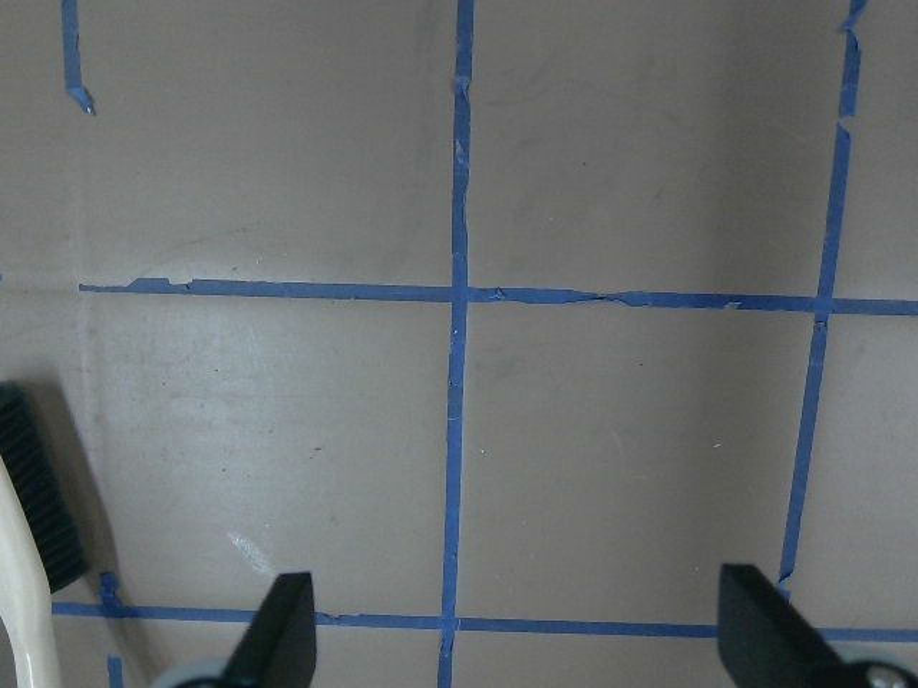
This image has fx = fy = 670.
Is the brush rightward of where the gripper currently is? No.
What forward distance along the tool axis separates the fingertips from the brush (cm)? 27.7
